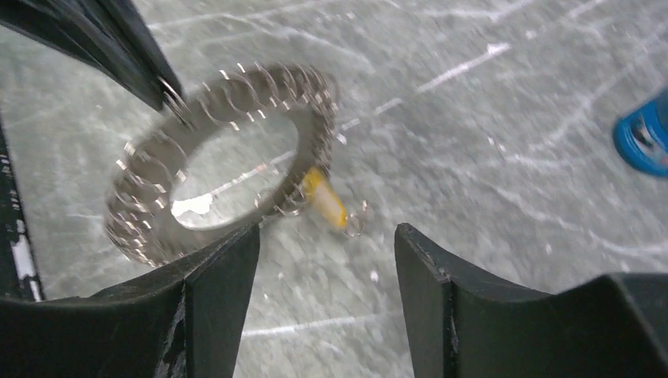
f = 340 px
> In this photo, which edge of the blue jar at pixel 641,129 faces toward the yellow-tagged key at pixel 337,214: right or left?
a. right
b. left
b. left
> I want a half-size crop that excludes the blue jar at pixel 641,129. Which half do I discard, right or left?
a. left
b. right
b. right
